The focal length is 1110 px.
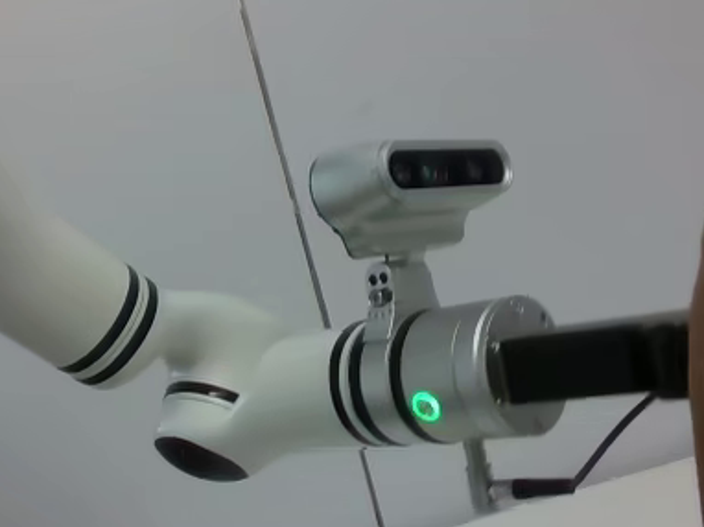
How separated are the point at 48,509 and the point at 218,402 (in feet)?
1.12

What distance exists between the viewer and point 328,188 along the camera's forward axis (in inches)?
20.27

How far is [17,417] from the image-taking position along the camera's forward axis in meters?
0.85

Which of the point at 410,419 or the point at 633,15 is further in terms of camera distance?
the point at 633,15

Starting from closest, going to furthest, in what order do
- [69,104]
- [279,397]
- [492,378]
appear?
[492,378], [279,397], [69,104]

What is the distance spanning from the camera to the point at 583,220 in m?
0.92

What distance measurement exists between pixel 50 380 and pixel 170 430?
0.29m

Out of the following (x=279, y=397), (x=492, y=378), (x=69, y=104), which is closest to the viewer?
(x=492, y=378)

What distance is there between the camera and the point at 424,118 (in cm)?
88.9

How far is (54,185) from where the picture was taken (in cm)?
84.5

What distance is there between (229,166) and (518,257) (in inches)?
9.60

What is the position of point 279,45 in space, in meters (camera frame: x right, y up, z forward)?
(-0.056, 0.169, 0.868)

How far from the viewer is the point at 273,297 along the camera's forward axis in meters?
0.88

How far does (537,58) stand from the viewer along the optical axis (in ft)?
2.96

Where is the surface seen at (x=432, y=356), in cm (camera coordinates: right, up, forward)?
(3.6, -4.2, 50.5)

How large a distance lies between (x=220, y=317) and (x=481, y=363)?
0.568ft

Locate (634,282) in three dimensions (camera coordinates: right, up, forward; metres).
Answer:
(0.230, -0.016, 0.925)

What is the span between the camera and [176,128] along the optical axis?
0.86 m

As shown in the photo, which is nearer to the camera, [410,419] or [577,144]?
[410,419]

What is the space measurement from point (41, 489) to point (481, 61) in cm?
48.2

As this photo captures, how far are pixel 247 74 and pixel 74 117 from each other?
0.446ft

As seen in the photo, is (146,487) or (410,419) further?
(146,487)

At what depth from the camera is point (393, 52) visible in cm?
88.3
